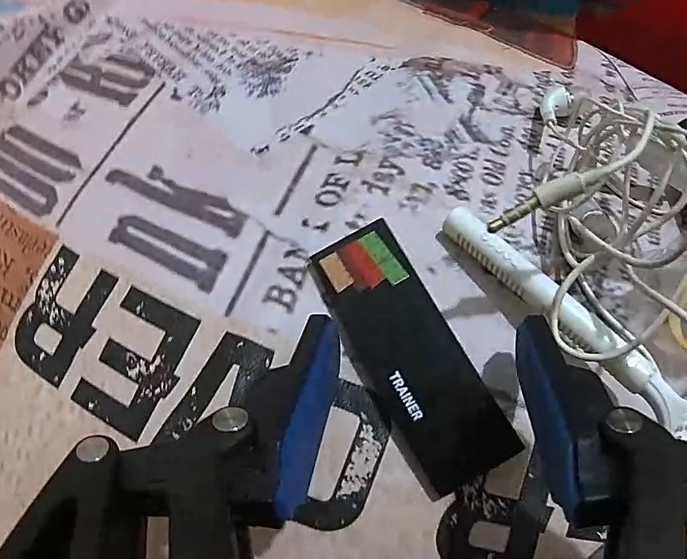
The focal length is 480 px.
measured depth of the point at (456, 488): 4.5 in
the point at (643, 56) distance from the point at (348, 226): 9.6 in
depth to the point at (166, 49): 7.5 in
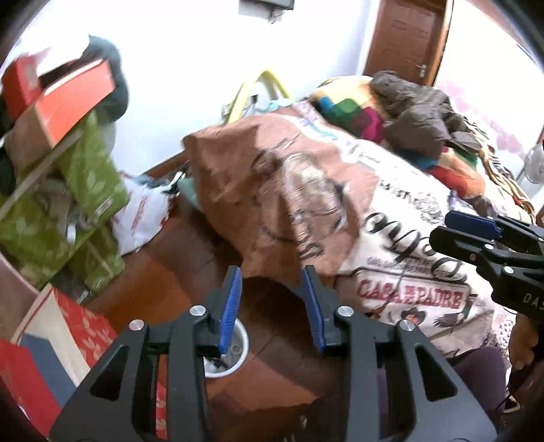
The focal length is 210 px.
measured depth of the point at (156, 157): 38.2 in
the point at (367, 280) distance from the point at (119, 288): 33.2 in
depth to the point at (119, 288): 24.9 in
